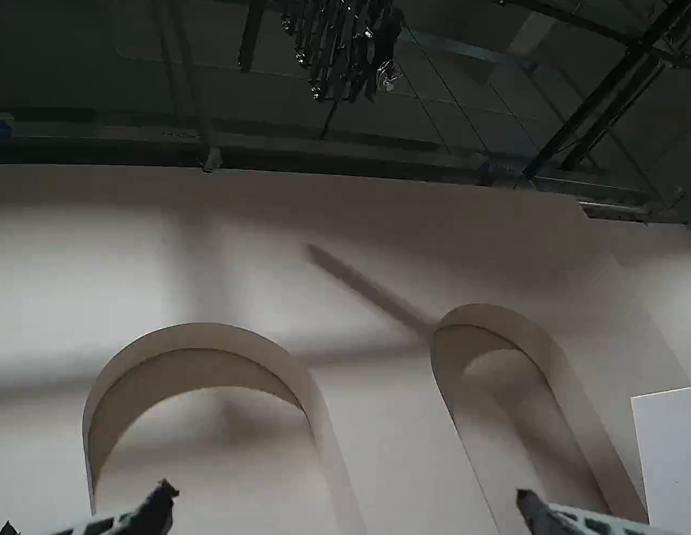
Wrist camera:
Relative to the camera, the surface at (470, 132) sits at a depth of 16.7 feet.
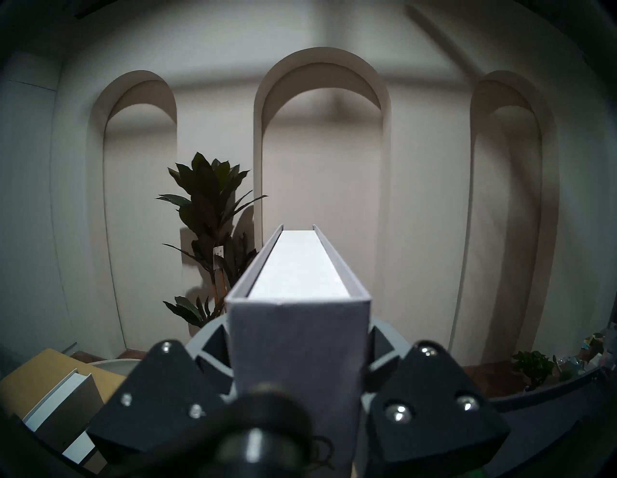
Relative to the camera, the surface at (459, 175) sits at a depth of 4.2 feet.
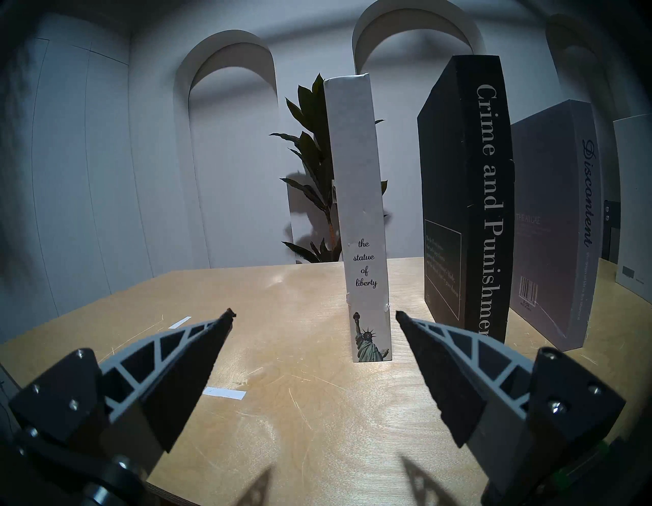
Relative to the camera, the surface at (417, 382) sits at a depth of 0.7 feet.
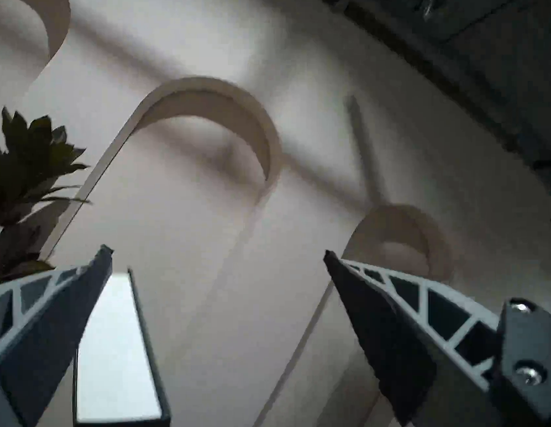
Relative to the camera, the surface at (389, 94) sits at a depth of 6.3 feet.
